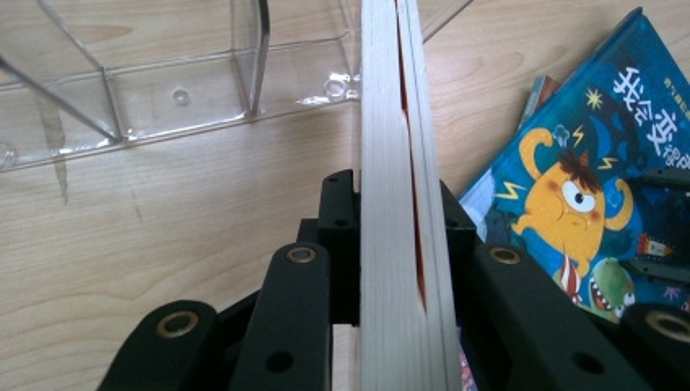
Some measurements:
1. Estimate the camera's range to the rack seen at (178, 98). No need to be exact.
22cm
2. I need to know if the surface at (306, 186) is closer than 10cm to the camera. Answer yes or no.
no
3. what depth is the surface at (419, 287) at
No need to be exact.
7cm
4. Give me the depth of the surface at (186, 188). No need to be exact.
22cm
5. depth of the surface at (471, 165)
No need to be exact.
28cm
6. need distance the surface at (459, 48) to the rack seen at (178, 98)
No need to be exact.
22cm
